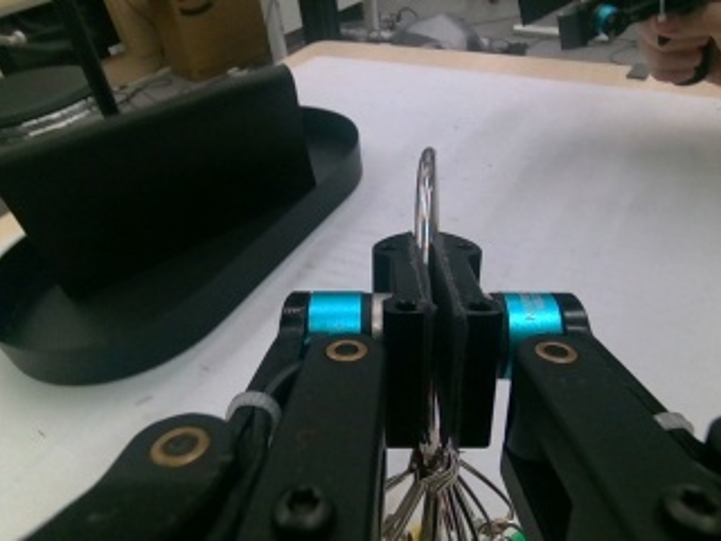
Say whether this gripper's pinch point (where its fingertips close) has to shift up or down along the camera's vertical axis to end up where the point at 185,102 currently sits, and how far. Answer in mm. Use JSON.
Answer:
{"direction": "up", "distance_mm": 113}

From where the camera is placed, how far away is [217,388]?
0.838ft

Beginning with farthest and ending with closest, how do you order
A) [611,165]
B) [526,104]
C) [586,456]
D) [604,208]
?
[526,104] → [611,165] → [604,208] → [586,456]

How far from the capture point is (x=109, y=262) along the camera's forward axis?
32.2cm

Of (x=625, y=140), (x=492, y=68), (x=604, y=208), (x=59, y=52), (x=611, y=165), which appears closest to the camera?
(x=604, y=208)

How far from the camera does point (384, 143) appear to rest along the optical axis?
0.44m

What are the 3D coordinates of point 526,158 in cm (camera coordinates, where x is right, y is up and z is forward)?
(13.5, 9.1, 39.3)

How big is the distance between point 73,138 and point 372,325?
27.0 centimetres

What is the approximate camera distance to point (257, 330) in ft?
0.93

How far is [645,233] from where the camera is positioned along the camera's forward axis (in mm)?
308

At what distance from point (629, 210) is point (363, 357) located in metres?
0.32

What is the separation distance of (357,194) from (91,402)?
0.22 meters

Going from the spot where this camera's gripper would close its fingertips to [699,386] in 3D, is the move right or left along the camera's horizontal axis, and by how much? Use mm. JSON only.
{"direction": "right", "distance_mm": 146}

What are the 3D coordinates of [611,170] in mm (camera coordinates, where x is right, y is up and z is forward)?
(193, 77, 366)

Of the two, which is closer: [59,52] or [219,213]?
[219,213]

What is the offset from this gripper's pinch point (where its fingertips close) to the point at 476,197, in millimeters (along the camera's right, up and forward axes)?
(72, 62, 246)

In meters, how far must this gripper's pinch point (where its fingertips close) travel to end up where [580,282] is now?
0.20

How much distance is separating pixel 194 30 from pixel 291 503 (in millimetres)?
2687

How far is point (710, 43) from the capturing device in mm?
315

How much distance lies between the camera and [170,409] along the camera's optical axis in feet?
0.82

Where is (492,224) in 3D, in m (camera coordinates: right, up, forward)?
(0.090, 0.032, 0.332)

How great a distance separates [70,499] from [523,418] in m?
0.23

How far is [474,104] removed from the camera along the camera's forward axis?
1.573 ft

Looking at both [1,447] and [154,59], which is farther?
[154,59]

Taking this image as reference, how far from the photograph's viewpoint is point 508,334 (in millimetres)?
85

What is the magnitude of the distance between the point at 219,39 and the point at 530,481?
271.2 cm

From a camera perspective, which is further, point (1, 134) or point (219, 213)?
point (1, 134)
